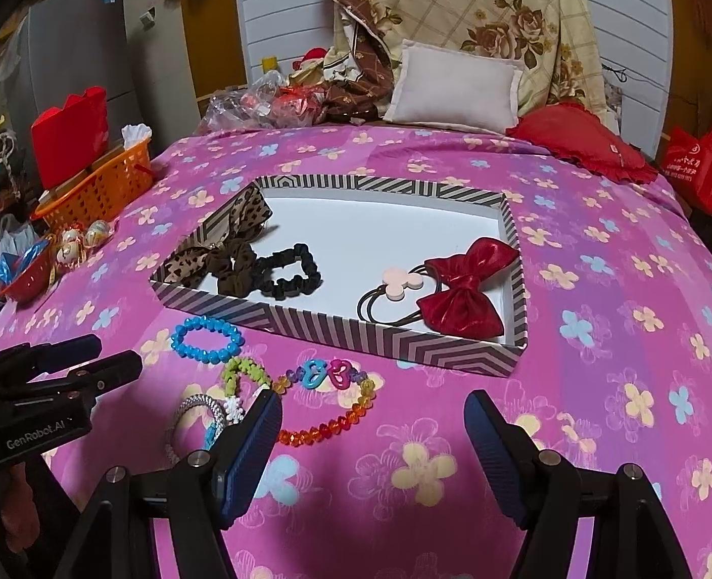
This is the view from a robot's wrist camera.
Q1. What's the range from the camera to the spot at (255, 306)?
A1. Approximately 0.22 metres.

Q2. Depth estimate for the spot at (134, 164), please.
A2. 0.53 metres.

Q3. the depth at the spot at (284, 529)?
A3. I'd estimate 0.14 metres.

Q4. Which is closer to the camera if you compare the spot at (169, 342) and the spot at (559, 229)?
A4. That's the spot at (169, 342).

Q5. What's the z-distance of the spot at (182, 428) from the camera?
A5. It's 0.19 metres away.

